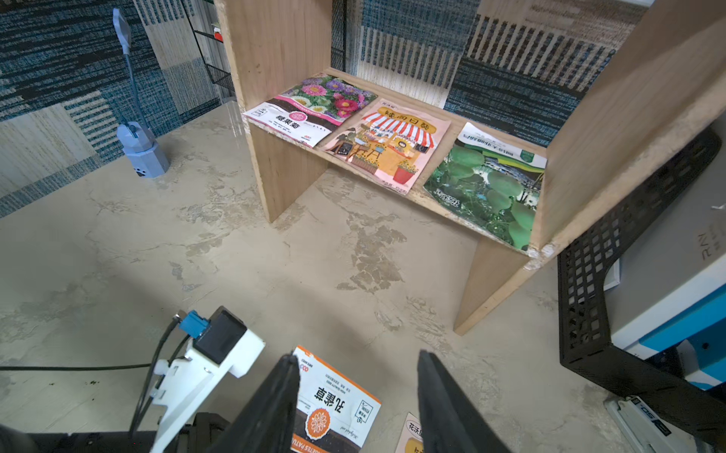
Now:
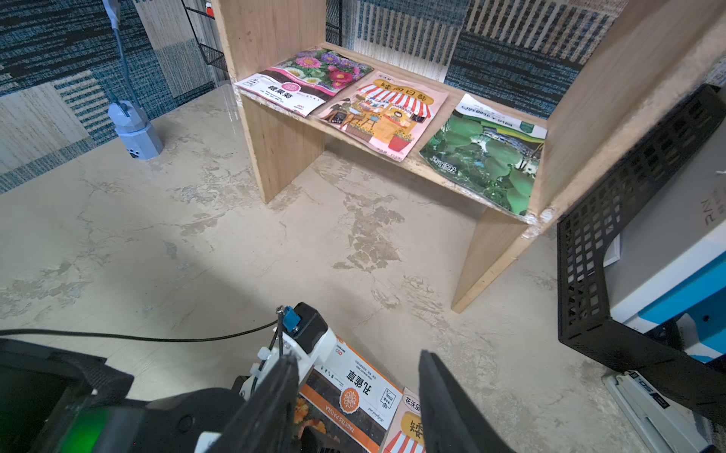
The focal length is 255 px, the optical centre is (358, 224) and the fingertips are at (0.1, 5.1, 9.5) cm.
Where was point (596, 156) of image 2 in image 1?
[595, 200]
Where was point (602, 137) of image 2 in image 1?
[601, 181]
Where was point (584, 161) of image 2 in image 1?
[584, 203]
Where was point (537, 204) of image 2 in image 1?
[538, 238]
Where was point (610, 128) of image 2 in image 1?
[608, 174]
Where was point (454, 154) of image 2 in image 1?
[457, 186]
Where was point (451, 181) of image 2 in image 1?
[455, 214]
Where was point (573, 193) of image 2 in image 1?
[574, 232]
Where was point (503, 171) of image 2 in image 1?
[504, 204]
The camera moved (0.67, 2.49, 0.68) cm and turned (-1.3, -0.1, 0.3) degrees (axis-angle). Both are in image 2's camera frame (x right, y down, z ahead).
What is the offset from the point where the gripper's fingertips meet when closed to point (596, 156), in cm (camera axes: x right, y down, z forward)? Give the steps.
Same point in image 1: (595, 200)
Lens distortion: small, but non-square pixels can throw off triangulation
Depth ≈ 19.8 cm
Right of the camera ≈ 18.5 cm
Down from the camera ≈ -4.9 cm
Offset = (right, down, depth) - fingertips = (18.5, -4.9, 19.8) - (0.1, 5.1, 9.5) = (18.4, -10.0, 10.3) cm
Is that point where the fingertips would close? no
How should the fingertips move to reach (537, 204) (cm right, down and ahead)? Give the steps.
Same point in image 1: (538, 238)
Lens distortion: small, but non-square pixels can throw off triangulation
Depth ≈ 25.4 cm
Right of the camera ≈ 17.8 cm
Down from the camera ≈ -1.8 cm
Offset = (right, down, depth) - fingertips = (17.8, -1.8, 25.4) - (0.1, 5.1, 9.5) = (17.7, -6.9, 15.9) cm
Is that point where the fingertips would close? no
